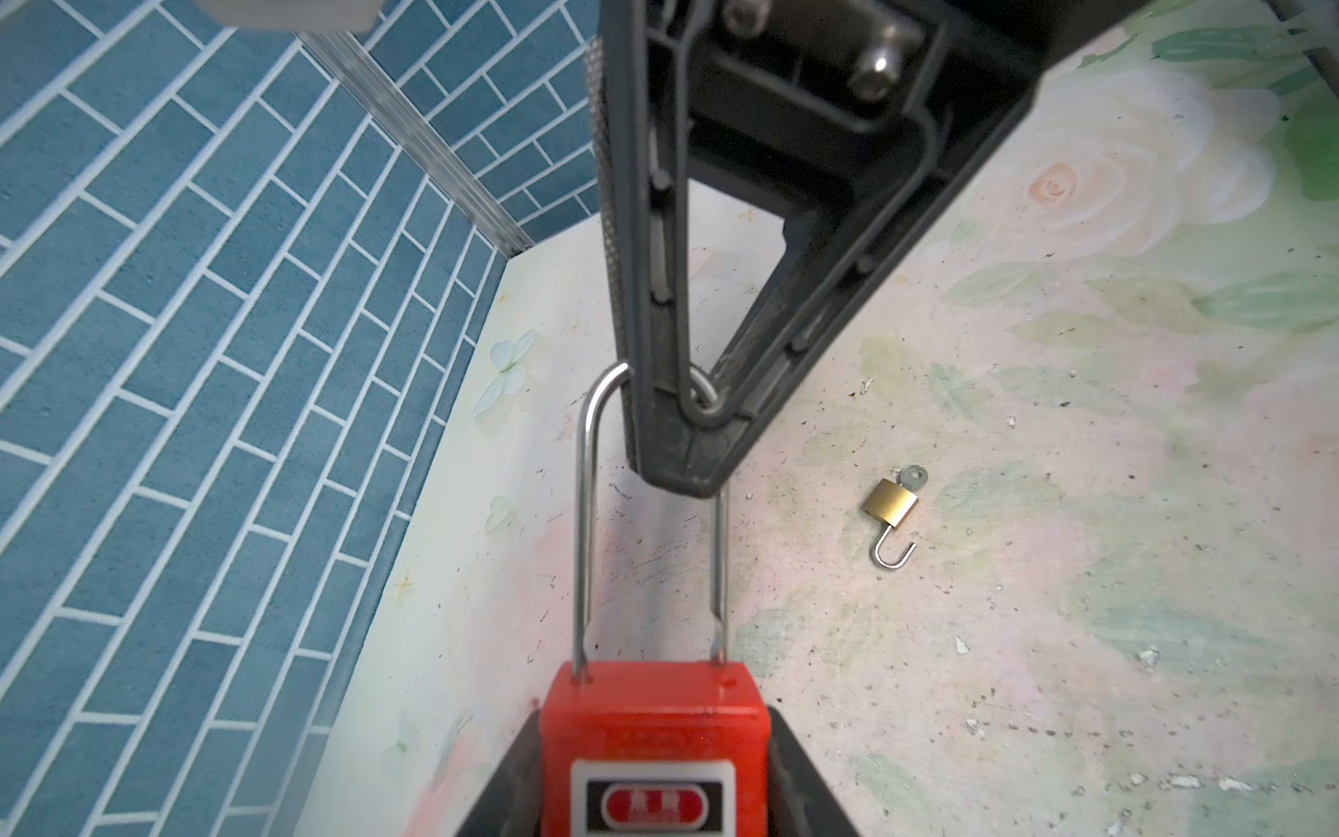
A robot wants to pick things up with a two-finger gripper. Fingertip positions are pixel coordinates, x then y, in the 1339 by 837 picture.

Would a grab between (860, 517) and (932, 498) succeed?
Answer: No

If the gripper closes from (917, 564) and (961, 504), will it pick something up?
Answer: No

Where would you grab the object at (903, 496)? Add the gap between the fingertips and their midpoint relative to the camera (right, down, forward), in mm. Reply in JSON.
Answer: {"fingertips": [[866, 536], [911, 472]], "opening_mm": 42, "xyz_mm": [133, 25, 262]}

